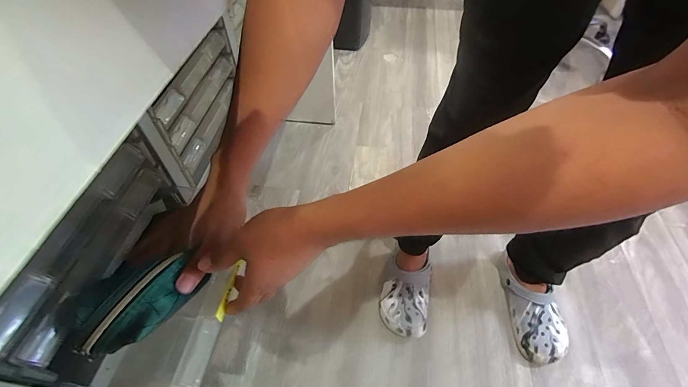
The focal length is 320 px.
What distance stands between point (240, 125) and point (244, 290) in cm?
17.7

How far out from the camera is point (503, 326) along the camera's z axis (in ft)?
2.46

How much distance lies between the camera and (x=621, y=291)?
0.82 m

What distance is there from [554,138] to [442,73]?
4.524 ft

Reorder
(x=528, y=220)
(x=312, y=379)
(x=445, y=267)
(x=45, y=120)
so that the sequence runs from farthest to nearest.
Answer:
(x=445, y=267) → (x=312, y=379) → (x=528, y=220) → (x=45, y=120)

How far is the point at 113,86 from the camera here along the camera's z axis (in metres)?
0.19

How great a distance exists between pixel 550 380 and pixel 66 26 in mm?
920

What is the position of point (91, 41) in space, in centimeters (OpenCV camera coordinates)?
(-13.6, -8.2, 17.4)

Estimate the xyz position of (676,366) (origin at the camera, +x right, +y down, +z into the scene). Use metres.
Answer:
(0.726, 0.377, 0.705)

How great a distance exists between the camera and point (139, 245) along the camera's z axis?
1.374 feet

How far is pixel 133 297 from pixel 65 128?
0.698 ft

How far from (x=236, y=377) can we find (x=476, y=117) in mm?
717

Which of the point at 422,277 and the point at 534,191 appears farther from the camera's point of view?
the point at 422,277

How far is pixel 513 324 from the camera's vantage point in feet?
2.45

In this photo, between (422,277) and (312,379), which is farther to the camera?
(422,277)

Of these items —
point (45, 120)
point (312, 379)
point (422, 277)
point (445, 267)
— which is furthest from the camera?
point (445, 267)

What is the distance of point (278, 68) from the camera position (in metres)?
0.34

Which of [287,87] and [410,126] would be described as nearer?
[287,87]

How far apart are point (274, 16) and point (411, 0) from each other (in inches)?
69.95

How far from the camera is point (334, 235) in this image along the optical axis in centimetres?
26.5

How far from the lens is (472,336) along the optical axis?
74.9 cm

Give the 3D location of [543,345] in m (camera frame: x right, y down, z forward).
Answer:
(0.426, 0.325, 0.689)

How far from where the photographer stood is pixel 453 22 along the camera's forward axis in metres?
1.65
